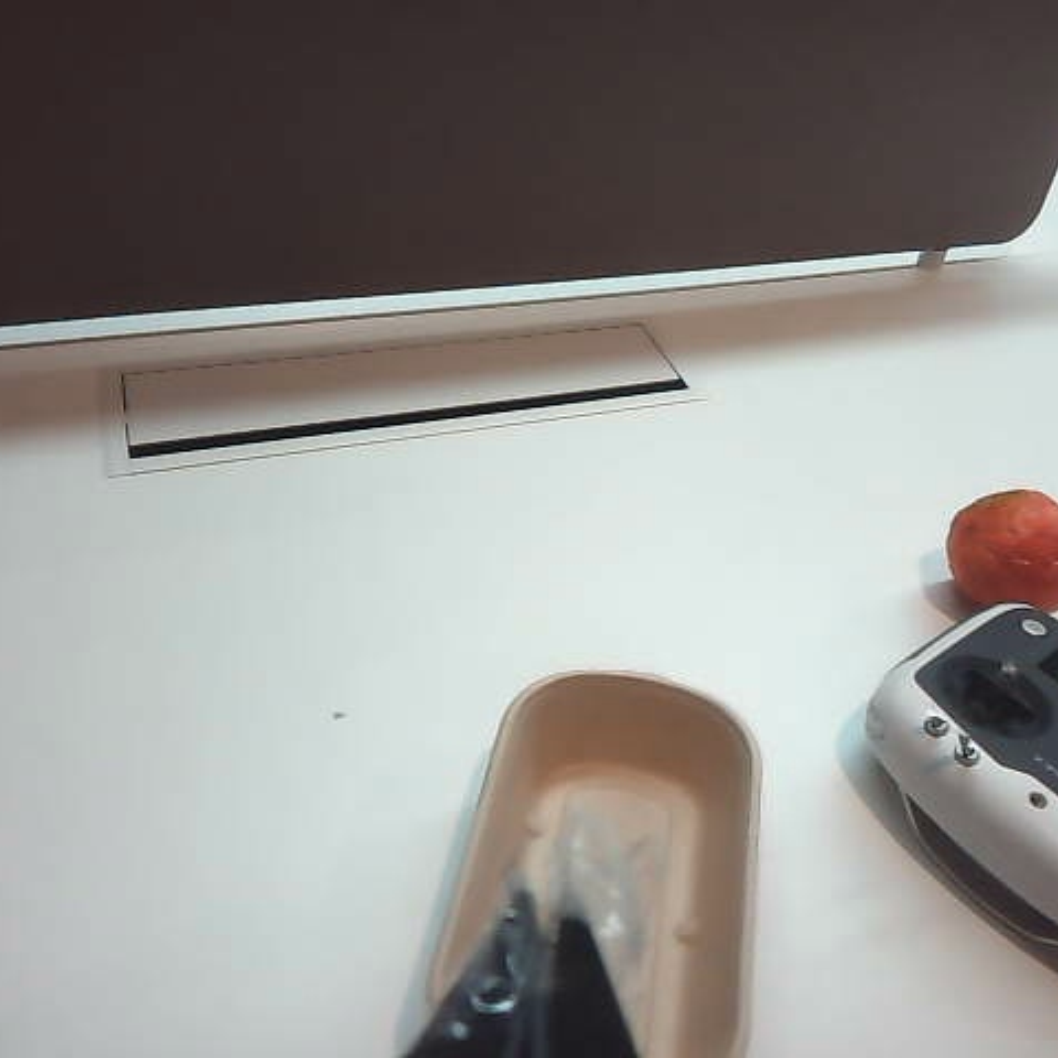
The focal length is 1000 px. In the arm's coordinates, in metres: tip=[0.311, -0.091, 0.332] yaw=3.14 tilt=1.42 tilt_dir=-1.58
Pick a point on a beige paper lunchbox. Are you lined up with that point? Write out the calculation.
Beige paper lunchbox: at (627, 750)
Going straight down, the gripper lands: below the image
Error right in the image ≈ 0.025 m
Error up in the image ≈ 0.255 m
Image right, in the arm's axes = (cos(yaw), sin(yaw)) = (cos(3.14), sin(3.14)) = (-1.000, 0.002)
Image up, in the arm's axes = (-sin(yaw), cos(yaw)) = (-0.002, -1.000)
Move = error right × image right + error up × image up = 0.025 × (-1.000, 0.002) + 0.255 × (-0.002, -1.000) = (-0.026, -0.255) m
Target = tip + move = (0.311, -0.091) + (-0.026, -0.255) = (0.285, -0.346) m
Length of the move = √((-0.026)² + (-0.255)²) = 0.256 m
Lined up (within 0.02 m)? 0.256 ≥ 0.02, so no
